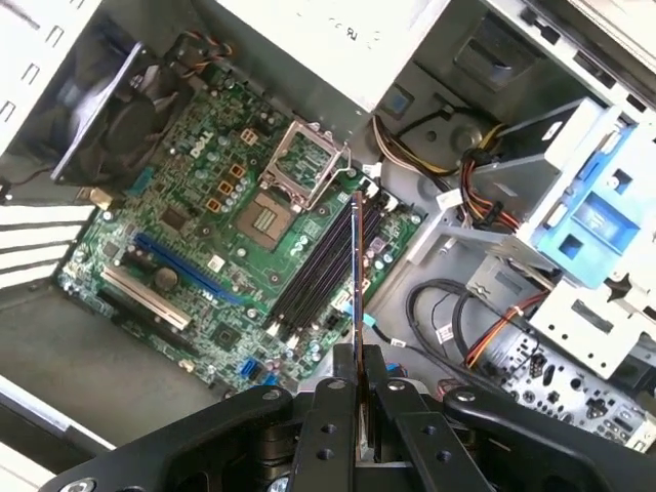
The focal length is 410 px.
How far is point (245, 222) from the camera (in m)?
0.36
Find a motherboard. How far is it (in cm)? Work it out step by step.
Pixel: (219, 260)
Endpoints: (166, 355), (319, 132)
Size in the image = √((319 - 166)² + (355 - 132)²) = 270 px
True size ≈ 24.7 cm
Distance = focal length · true size / size in the image = 410 · 24.7 / 270 = 37.5 cm
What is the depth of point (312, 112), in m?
0.31
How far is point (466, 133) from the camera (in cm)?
37.5
